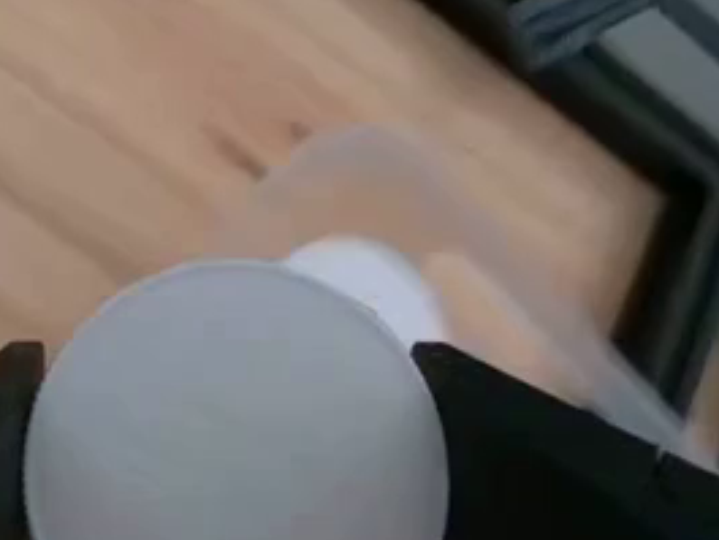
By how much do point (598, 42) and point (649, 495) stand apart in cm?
25.3

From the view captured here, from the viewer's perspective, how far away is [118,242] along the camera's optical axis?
0.236 metres

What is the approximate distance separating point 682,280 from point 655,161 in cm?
4.3

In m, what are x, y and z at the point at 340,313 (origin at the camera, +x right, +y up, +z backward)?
(-0.002, -0.005, -0.095)

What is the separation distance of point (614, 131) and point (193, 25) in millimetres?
149

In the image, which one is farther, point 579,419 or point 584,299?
point 584,299

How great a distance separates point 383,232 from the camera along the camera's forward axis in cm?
28.0

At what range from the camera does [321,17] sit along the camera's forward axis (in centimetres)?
28.2

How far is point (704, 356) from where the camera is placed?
0.990ft

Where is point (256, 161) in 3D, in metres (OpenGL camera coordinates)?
(-0.031, 0.032, -0.261)

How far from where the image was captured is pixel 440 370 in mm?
103

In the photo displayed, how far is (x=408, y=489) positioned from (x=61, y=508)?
0.035m

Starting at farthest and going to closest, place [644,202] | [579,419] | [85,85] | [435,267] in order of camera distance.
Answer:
1. [644,202]
2. [435,267]
3. [85,85]
4. [579,419]

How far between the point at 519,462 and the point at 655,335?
227mm

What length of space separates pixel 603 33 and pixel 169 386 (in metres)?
0.253

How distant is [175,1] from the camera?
0.257m

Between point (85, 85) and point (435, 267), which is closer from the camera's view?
point (85, 85)

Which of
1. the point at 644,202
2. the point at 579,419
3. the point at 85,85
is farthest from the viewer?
the point at 644,202

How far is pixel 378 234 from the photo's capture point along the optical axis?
0.913 feet

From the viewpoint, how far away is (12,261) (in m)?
0.220

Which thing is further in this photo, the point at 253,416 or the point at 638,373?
the point at 638,373

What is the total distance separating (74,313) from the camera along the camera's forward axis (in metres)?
0.227

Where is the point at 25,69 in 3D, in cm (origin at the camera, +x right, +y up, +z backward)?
(-9.2, 5.6, -23.0)
